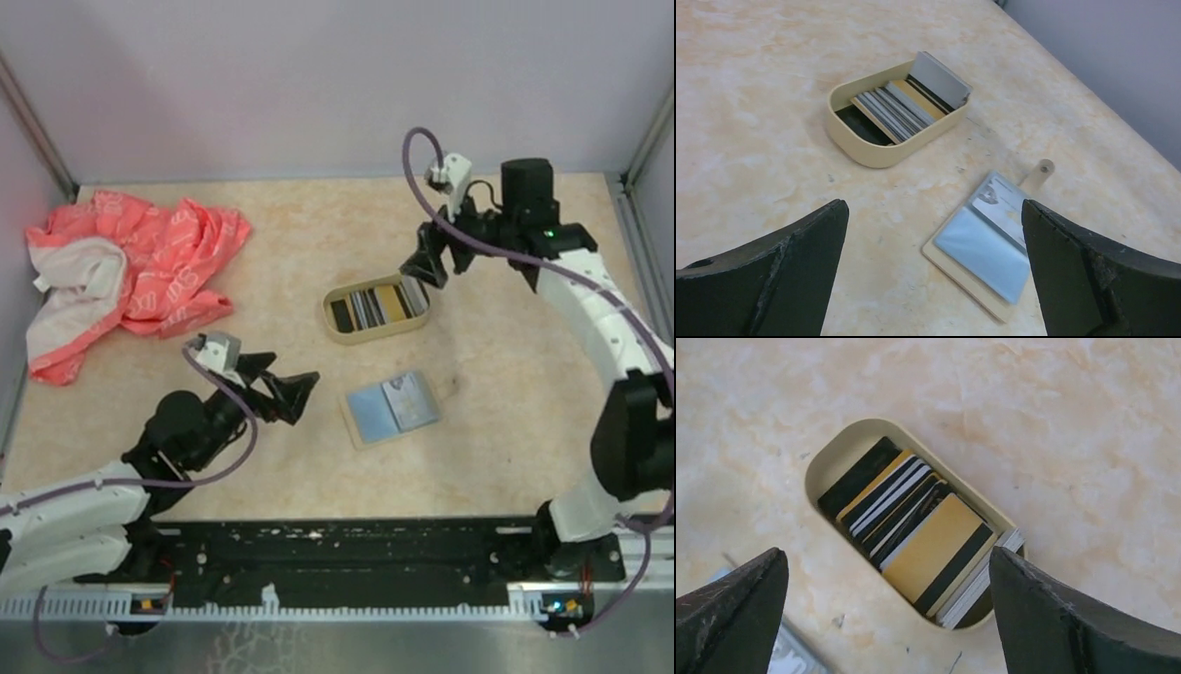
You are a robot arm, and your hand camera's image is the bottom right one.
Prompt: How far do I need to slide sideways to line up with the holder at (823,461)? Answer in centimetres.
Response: Around 6.2 centimetres to the left.

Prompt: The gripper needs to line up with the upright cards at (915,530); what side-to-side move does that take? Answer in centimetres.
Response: Probably 1.7 centimetres to the right.

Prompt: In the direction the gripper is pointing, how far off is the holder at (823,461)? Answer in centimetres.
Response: Roughly 17.7 centimetres.

